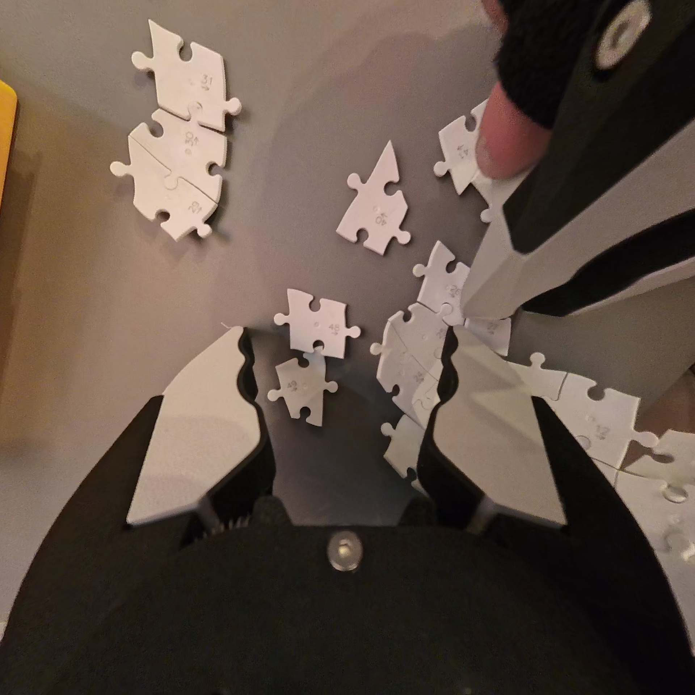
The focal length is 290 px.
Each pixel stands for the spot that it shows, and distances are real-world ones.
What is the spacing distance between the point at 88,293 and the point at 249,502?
132 millimetres

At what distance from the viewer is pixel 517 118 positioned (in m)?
0.068

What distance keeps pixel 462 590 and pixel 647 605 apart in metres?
0.030

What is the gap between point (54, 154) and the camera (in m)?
0.122

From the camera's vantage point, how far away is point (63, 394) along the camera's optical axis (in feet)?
0.484

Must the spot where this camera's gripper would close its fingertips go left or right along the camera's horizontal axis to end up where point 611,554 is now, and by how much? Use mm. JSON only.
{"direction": "right", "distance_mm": 47}

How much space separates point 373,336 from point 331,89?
104mm

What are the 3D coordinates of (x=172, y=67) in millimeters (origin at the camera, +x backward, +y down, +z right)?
(-113, -108, -68)

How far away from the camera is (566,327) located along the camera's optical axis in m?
0.143

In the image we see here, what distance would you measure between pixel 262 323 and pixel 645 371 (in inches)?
7.66

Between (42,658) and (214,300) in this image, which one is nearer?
(42,658)

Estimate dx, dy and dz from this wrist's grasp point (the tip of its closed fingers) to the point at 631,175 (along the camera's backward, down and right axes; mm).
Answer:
(97, -17, 44)

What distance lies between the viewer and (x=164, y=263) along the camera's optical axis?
0.133m

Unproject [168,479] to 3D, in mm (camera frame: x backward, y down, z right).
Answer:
(-64, 29, -39)

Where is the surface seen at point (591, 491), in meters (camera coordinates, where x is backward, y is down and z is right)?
(-0.061, 0.030, 0.051)

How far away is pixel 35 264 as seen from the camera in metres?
0.132

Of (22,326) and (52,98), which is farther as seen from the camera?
(22,326)

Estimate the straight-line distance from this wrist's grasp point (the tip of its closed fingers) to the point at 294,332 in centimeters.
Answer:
2.6

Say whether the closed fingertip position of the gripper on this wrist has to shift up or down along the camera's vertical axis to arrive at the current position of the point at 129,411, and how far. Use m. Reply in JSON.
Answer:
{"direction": "down", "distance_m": 0.043}

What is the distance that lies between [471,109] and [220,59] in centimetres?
10.2

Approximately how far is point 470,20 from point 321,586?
0.184 metres

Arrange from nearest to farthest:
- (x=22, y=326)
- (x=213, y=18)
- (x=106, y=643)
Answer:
(x=106, y=643) < (x=213, y=18) < (x=22, y=326)

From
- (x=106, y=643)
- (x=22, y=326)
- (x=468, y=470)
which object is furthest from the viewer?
(x=22, y=326)

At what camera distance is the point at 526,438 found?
0.073 meters

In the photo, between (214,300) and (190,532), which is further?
(214,300)

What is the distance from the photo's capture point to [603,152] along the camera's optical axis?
42 millimetres

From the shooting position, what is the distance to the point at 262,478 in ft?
0.239
